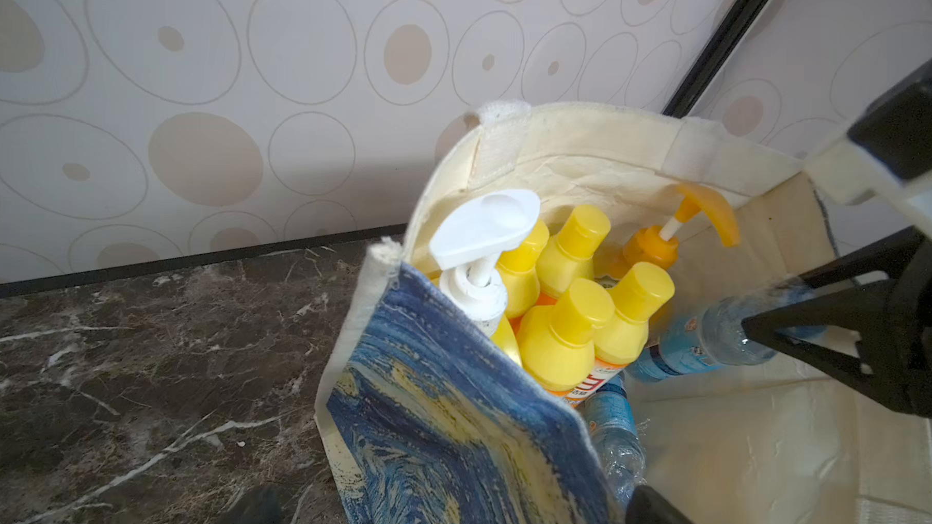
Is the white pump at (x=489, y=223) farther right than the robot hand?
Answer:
Yes.
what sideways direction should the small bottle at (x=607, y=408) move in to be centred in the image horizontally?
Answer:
Left.
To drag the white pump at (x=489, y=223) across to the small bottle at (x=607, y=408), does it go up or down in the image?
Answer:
Down.
